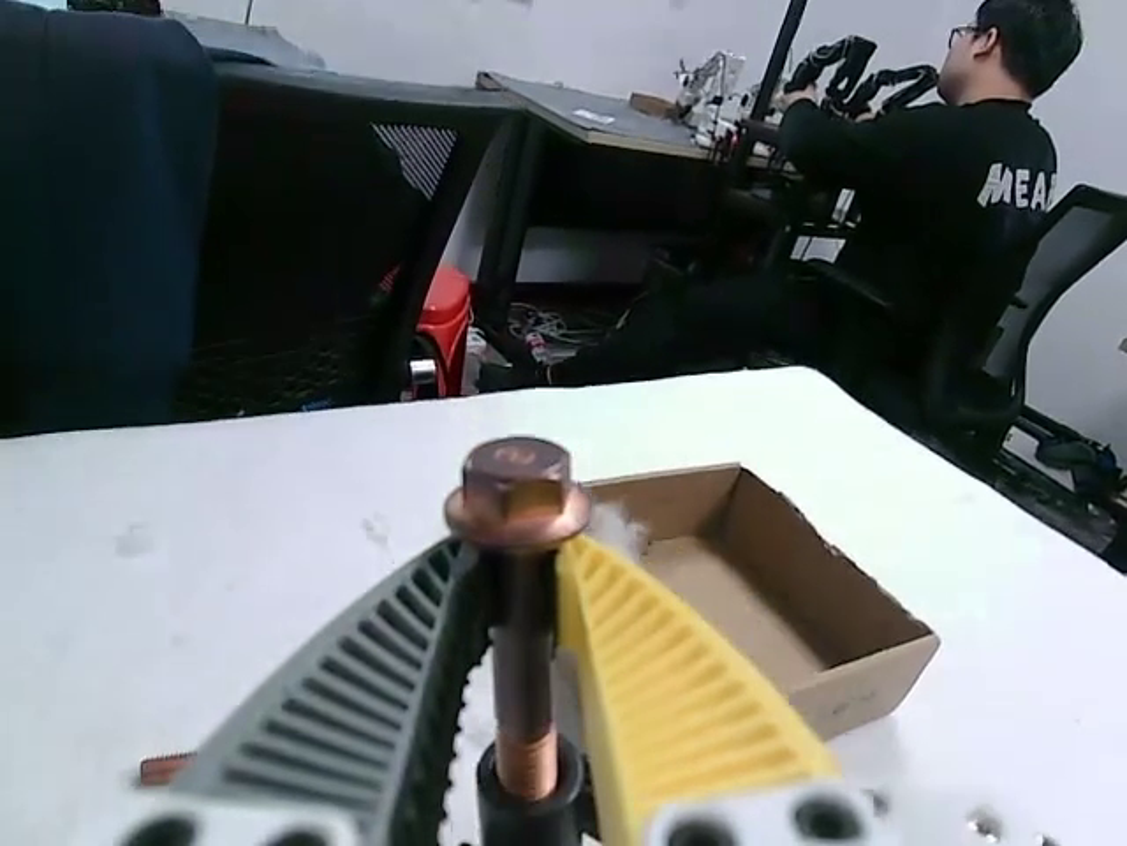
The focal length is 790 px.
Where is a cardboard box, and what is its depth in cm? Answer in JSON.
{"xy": [733, 547], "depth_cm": 46.5}
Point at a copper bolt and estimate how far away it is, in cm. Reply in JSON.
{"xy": [518, 503], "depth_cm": 11.2}
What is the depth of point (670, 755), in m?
0.09
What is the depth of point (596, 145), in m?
1.69
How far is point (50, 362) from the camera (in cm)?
43.0
